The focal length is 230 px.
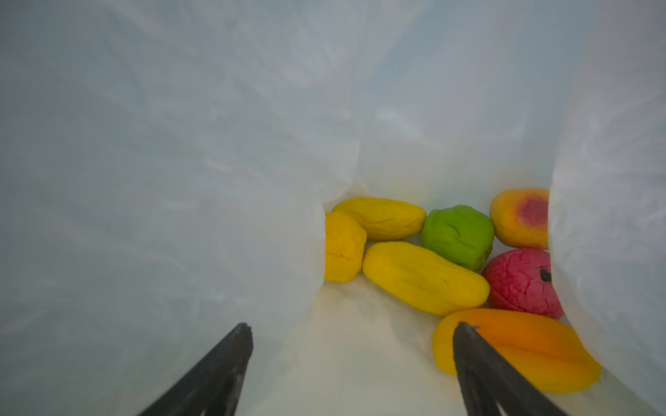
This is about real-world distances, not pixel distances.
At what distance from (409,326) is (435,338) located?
0.036m

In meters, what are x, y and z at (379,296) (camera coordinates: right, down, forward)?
(0.032, 0.101, 0.264)

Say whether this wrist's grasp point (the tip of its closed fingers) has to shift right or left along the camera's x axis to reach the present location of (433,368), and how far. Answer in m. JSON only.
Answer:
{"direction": "right", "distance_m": 0.076}

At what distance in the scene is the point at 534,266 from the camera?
0.229 metres

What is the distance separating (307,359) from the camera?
0.224 m

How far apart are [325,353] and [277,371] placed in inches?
1.82

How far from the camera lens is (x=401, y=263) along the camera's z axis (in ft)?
0.801

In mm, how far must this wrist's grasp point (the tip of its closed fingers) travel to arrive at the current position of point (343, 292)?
181

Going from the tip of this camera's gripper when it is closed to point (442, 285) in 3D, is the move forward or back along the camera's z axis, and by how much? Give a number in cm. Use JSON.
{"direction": "forward", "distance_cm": 13.4}

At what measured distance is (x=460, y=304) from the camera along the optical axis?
0.740 feet

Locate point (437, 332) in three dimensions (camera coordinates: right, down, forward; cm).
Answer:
(7.7, 11.1, 21.0)

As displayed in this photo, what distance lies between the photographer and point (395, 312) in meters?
0.251

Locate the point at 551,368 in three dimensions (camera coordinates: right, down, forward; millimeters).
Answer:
(155, 122, 180)

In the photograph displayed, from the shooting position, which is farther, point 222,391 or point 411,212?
point 411,212

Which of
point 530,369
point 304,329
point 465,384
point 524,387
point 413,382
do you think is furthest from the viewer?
point 304,329

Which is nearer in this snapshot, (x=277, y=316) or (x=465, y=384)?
(x=465, y=384)

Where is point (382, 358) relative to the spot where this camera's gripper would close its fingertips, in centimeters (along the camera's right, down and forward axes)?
(3.0, 9.1, 12.8)

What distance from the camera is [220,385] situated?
71 millimetres

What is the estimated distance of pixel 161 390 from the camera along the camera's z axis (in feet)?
0.682

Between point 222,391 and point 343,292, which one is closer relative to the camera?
point 222,391

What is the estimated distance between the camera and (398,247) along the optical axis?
0.254m

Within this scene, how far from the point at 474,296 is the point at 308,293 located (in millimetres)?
174

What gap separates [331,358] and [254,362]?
0.074 metres

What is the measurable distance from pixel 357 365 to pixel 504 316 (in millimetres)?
140

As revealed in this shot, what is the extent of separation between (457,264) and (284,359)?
0.200m

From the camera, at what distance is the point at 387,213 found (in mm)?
291

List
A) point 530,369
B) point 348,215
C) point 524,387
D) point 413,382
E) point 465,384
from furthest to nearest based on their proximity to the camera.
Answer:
point 348,215, point 413,382, point 530,369, point 465,384, point 524,387
